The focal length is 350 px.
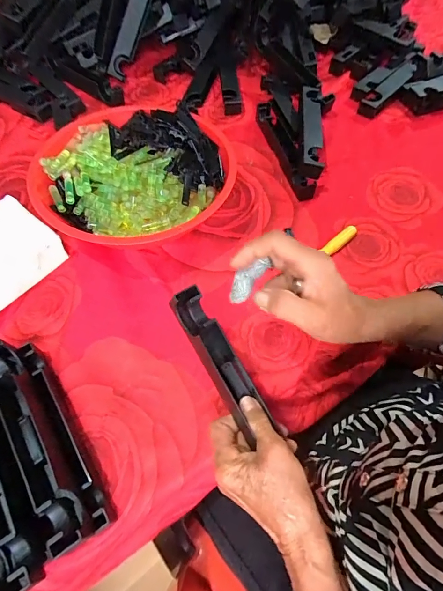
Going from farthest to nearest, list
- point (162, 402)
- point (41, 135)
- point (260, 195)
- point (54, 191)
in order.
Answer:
point (41, 135)
point (260, 195)
point (54, 191)
point (162, 402)

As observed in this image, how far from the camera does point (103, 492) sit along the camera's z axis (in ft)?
1.04

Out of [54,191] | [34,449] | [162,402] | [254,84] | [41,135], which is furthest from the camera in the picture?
[254,84]

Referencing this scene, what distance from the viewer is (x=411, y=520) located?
0.711ft

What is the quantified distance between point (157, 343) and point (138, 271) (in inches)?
3.81

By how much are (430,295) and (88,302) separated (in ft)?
1.19

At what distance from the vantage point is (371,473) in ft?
0.94

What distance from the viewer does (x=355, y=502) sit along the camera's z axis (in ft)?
0.94

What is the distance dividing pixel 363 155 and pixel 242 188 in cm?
21.1

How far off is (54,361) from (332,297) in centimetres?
29.5

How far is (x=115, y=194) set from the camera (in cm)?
45.9

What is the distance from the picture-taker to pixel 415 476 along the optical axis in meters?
0.23

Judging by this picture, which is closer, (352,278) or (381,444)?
(381,444)

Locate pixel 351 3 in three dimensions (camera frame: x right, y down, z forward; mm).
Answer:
(238, -532, 632)

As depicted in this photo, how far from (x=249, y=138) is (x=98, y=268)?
0.34 m

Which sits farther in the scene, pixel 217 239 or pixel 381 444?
pixel 217 239

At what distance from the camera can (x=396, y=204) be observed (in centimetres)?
50.8

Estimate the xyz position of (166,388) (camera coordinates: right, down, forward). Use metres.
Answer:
(-0.057, 0.098, 0.364)

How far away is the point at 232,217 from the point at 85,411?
12.04 inches

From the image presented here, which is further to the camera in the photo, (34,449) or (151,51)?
(151,51)

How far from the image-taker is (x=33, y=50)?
66.1 centimetres

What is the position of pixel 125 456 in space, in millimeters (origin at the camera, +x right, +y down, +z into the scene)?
(-93, 156, 335)

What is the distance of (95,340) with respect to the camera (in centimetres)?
38.1
